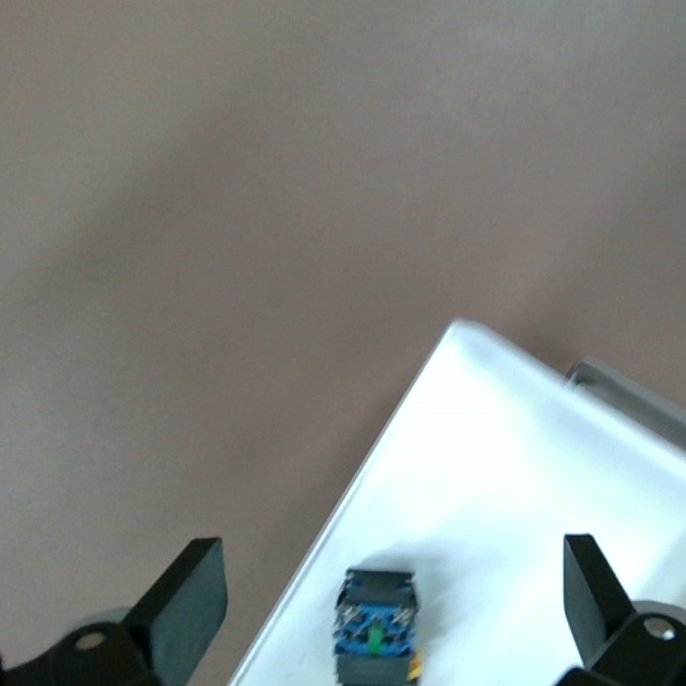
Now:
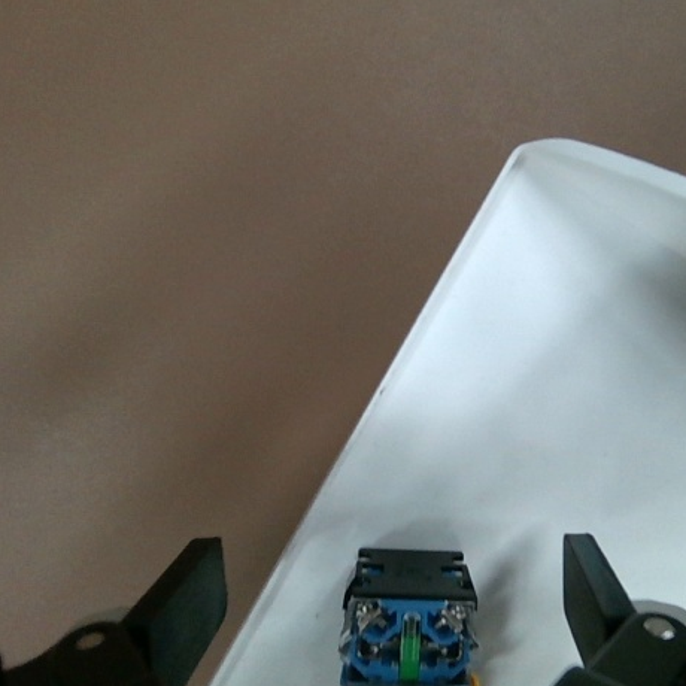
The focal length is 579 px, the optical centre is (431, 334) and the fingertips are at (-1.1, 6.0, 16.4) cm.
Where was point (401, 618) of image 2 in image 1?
[370, 617]
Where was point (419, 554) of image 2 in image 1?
[385, 574]
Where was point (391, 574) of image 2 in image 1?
[365, 589]
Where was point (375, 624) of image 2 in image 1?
[354, 620]
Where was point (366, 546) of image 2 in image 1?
[351, 567]
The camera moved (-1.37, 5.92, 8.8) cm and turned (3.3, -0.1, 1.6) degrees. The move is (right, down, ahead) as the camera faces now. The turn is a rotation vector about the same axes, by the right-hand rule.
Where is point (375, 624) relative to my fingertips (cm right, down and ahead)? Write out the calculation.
In image 1: (354, 620)
Lens distortion: too large to triangulate
Depth by eye: about 14.7 cm
Right of the camera = (x - centre x) * depth / focal length = (375 - 431) * 14.7 / 579 = -1.4 cm
Down from the camera = (y - centre y) * depth / focal length = (624 - 334) * 14.7 / 579 = 7.4 cm
Offset = (right, down, depth) - fingertips = (-1.4, 7.4, 14.7) - (-1.1, 6.0, 16.4) = (-0.3, 1.4, -1.7) cm
Would closing now pinch that exact spot? maybe
